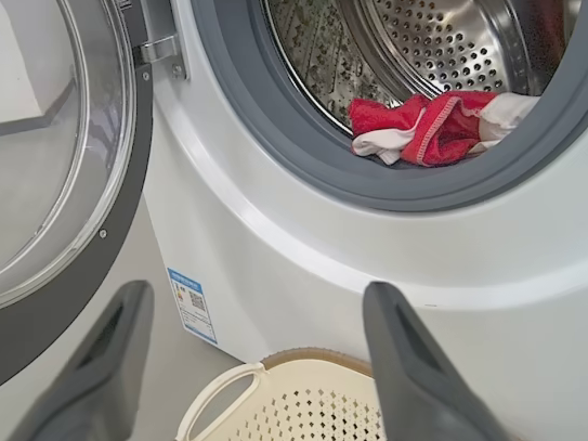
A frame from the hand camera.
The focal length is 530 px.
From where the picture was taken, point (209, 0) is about 44 centimeters away.
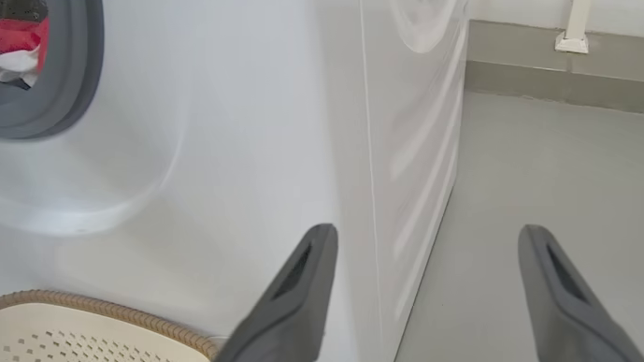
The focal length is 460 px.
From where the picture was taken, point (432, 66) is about 38 centimeters away.
